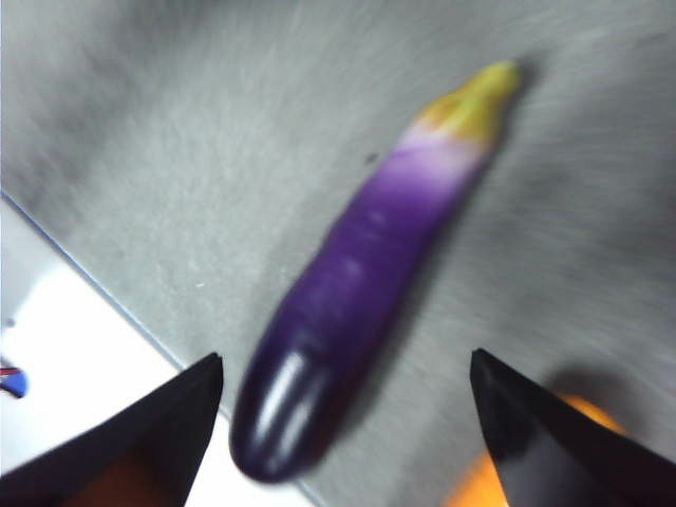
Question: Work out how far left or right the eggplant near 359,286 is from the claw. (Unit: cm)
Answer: 0.4 centimeters right

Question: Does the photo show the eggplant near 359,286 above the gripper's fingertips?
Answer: Yes

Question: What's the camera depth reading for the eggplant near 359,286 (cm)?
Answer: Approx. 18.6 centimeters

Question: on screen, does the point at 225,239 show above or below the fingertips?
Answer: Above

